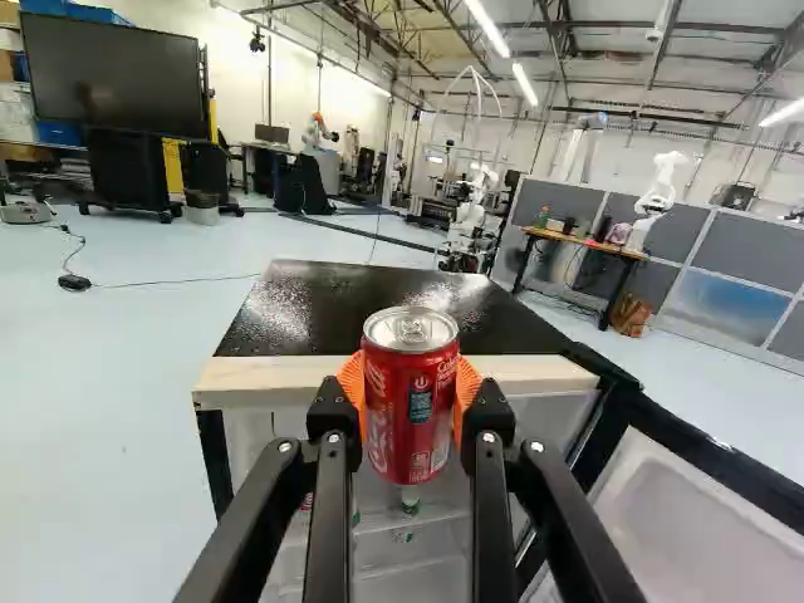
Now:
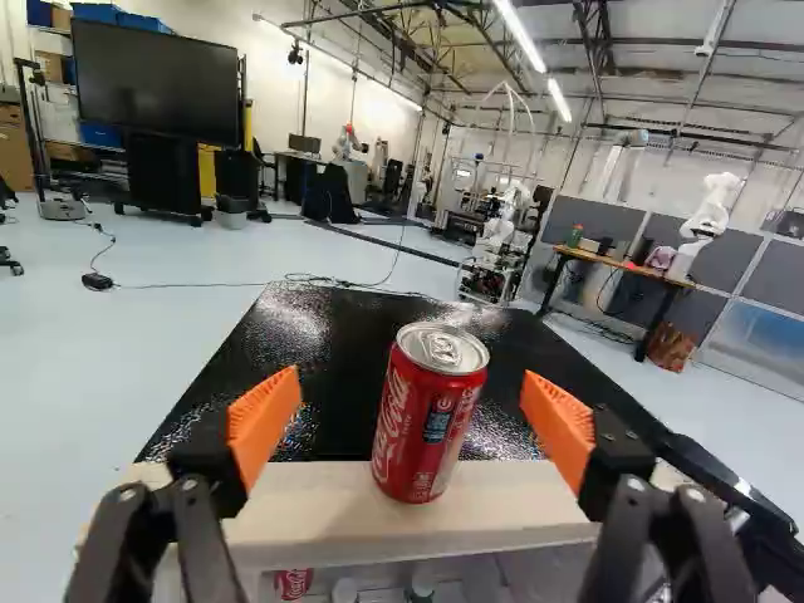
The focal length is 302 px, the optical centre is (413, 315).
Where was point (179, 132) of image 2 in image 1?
[141, 127]
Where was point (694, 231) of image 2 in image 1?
[644, 207]
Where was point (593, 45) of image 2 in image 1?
[555, 29]
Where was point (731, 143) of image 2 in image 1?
[687, 123]
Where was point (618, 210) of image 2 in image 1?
[580, 191]
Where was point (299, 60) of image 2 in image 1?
[261, 48]
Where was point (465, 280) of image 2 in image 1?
[441, 264]
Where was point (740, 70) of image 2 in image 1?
[694, 51]
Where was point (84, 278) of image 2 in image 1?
[61, 280]
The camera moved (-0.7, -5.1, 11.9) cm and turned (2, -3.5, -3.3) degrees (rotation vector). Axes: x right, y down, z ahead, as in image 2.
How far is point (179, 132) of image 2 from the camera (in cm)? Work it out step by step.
Same point in image 1: (141, 127)
Lens distortion: too large to triangulate
Depth by eye ≈ 292.3 cm
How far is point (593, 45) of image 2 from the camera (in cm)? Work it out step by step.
Same point in image 1: (555, 29)
Lens distortion: too large to triangulate
Depth by eye ≈ 528.5 cm
